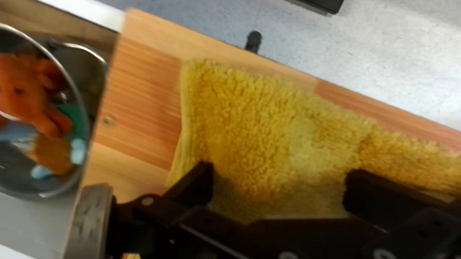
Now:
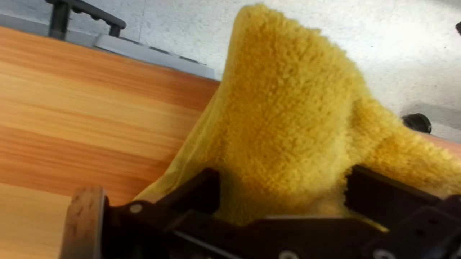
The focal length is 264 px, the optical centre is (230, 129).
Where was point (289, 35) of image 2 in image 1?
moved
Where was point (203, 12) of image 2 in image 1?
[306, 51]
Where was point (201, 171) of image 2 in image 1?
moved
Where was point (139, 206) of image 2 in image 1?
on the gripper
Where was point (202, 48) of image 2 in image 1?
hidden
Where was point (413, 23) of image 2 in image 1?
out of view
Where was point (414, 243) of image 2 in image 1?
on the gripper
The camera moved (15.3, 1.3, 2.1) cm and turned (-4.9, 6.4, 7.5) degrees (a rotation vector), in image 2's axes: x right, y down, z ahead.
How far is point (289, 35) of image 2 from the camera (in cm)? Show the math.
In image 1: it moved, so can't triangulate
Depth by eye ≈ 11.0 cm
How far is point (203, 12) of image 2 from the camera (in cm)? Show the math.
In image 1: (306, 51)
Lens distortion: small
Corrected for the turn = (306, 51) rotated by (4.9, -6.4, -7.5) degrees = (265, 20)
Shift in x = 265 - 203 = 62 px
Pixels from centre = 265 - 230 = 35 px
Depth = (focal length · move right - pixels from centre · move ahead) / shift = (264 · 15.3 - 35 · 2.1) / 62 = (4039.2 - 73.5) / 62 = 3965.7 / 62 = 64.0 cm
